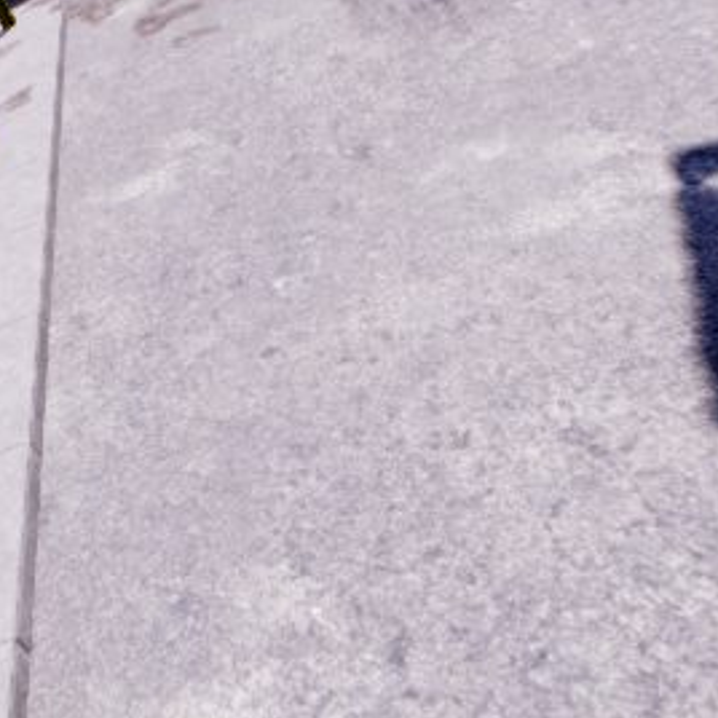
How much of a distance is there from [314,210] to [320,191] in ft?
0.71

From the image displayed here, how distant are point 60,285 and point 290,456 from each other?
276cm

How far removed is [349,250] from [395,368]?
3.75 ft

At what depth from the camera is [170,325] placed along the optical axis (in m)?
5.21

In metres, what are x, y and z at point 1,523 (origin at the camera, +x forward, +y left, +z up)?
(4.06, 1.82, -0.84)

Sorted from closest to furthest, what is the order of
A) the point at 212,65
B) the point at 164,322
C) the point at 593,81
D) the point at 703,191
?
the point at 703,191 < the point at 164,322 < the point at 593,81 < the point at 212,65

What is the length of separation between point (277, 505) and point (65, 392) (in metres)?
1.82

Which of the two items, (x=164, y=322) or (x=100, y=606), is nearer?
(x=100, y=606)

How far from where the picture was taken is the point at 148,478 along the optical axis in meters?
4.26

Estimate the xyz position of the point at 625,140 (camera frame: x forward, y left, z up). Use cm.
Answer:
(536, -143, 120)

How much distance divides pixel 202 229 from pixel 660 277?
296 centimetres

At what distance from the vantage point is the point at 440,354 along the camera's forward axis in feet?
14.5

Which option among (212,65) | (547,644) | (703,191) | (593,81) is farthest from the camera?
(212,65)

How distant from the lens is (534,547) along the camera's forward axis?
3467mm

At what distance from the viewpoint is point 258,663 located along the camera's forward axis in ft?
10.9

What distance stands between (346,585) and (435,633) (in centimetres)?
42

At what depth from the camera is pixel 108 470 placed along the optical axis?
4.38 meters

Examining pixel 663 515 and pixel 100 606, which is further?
pixel 100 606

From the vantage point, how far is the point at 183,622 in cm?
355

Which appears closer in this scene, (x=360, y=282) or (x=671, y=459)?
(x=671, y=459)

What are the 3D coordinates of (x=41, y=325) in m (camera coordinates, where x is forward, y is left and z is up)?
(5.43, 2.11, 0.22)

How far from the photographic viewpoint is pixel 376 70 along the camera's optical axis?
7.00 metres

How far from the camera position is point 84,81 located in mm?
8936
